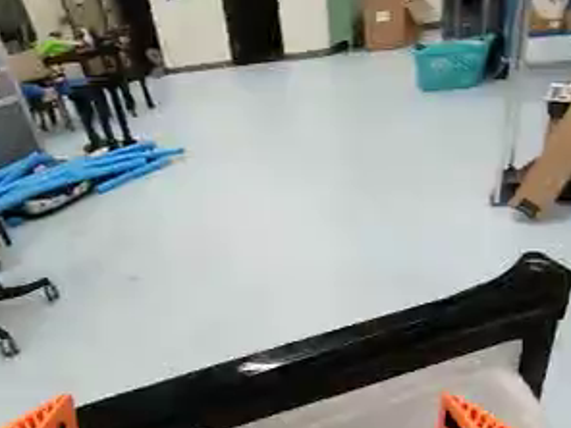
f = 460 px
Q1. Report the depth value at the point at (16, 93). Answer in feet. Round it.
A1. 11 feet

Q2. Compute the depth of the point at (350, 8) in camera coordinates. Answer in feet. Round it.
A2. 22 feet

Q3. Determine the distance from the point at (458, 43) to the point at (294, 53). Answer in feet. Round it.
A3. 11 feet

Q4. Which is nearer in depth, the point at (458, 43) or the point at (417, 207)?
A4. The point at (417, 207)

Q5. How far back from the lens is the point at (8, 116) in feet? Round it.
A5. 11 feet

